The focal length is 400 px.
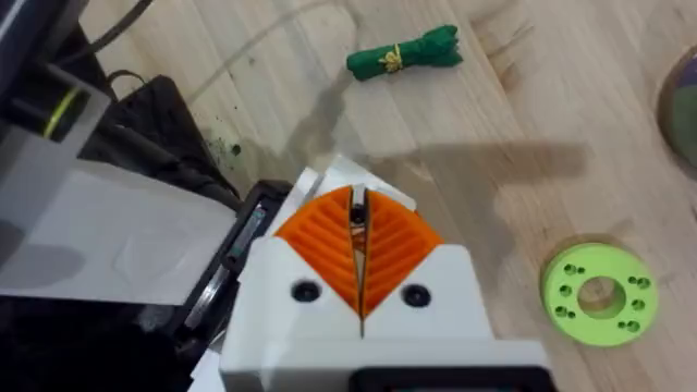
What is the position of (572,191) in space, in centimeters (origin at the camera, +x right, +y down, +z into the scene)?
(19.7, 0.1, 35.8)

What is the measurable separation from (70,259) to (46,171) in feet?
0.129

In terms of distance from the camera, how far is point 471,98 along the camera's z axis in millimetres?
368

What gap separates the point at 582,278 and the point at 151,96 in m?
0.454

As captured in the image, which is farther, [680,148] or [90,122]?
[680,148]

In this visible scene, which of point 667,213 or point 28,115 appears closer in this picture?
point 28,115

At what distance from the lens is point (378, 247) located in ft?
0.451

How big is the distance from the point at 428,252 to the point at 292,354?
0.189ft

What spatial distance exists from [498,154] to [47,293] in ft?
1.111

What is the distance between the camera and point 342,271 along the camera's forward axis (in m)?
0.127

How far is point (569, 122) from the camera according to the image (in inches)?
13.92

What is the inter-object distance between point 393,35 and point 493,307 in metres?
0.276

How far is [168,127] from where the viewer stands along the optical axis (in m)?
0.417

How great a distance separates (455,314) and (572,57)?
32.8 centimetres

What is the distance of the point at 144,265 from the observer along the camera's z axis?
7.23 inches

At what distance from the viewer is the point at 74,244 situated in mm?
157

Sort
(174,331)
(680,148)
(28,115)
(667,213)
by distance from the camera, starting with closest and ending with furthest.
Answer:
1. (28,115)
2. (174,331)
3. (680,148)
4. (667,213)

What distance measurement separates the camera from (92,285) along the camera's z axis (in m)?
0.169

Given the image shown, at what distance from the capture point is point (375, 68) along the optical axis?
366 mm

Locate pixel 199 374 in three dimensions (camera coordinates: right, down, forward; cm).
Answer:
(-8.8, 10.5, 22.7)

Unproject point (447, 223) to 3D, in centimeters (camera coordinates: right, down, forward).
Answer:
(9.0, 3.2, 38.2)

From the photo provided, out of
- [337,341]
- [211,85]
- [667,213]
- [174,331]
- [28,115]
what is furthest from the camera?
[211,85]

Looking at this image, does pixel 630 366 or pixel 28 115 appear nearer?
pixel 28 115
